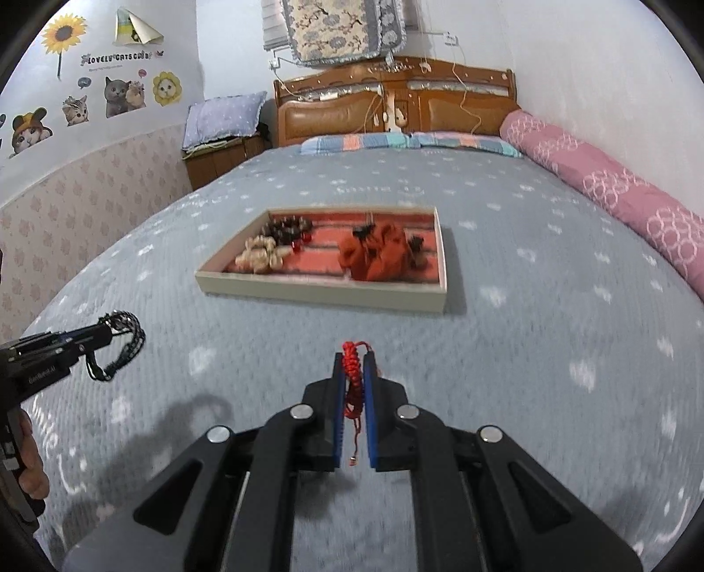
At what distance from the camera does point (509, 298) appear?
0.292 m or so.
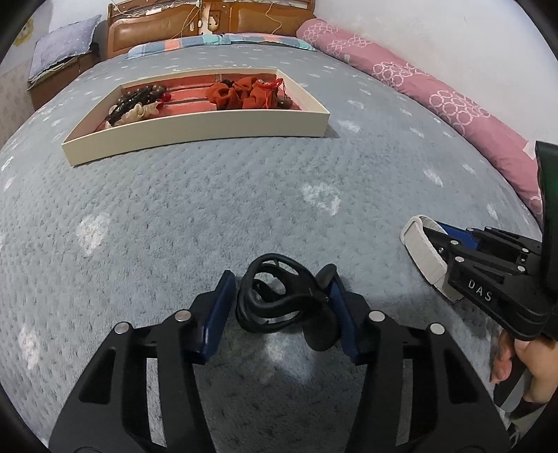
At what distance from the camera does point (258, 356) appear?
0.098 m or so.
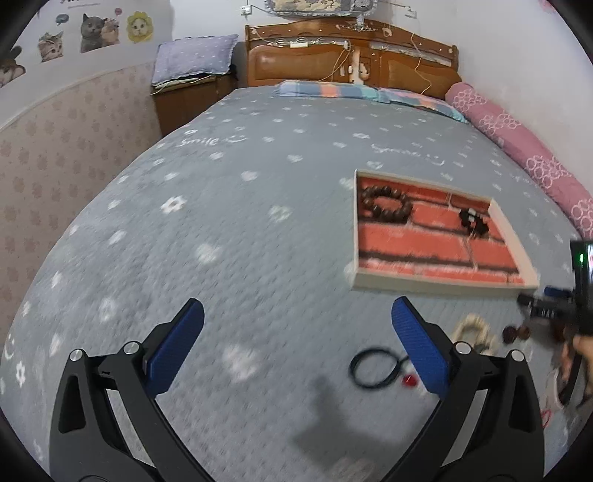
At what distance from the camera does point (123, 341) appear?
0.191 m or so.
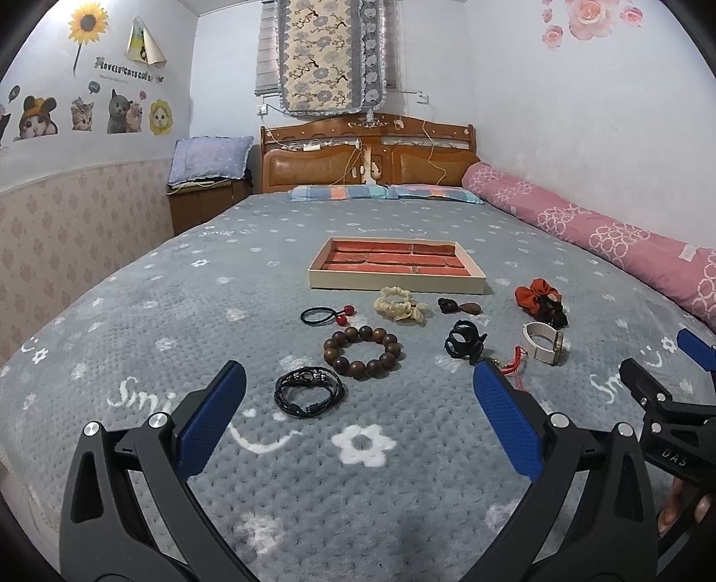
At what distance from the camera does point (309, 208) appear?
1.383 m or so.
